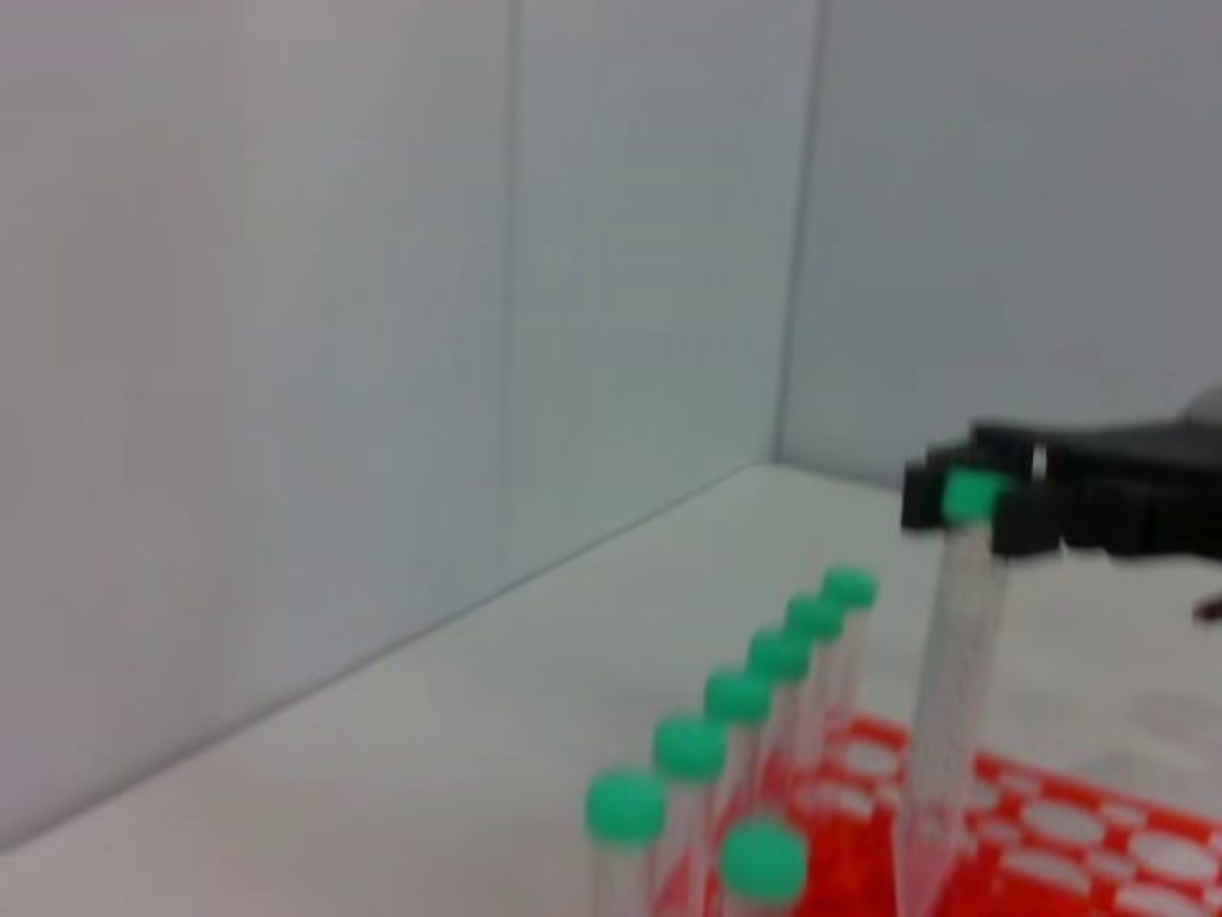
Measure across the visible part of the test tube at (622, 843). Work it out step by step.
Real span: about 1.6 cm
Endpoints: (592, 843), (655, 843)
Span in the image = 655 - 592 = 63 px
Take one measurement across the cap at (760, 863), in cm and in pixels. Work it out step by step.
Real span: about 2.0 cm
Endpoints: (720, 863), (806, 863)
Span in the image = 806 - 720 = 86 px
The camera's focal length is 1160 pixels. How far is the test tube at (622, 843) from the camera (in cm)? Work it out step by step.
Distance from the camera = focal length * real span / span in the image = 1160 * 1.6 / 63 = 29.5 cm
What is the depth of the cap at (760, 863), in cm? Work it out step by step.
Distance from the camera = focal length * real span / span in the image = 1160 * 2.0 / 86 = 27.0 cm
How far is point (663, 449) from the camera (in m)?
0.813
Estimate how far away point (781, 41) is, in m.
0.826
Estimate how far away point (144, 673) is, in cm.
47.9
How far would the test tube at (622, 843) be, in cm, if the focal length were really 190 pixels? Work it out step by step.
Distance from the camera = focal length * real span / span in the image = 190 * 1.6 / 63 = 4.8 cm
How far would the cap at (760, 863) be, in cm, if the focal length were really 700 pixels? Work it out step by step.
Distance from the camera = focal length * real span / span in the image = 700 * 2.0 / 86 = 16.3 cm
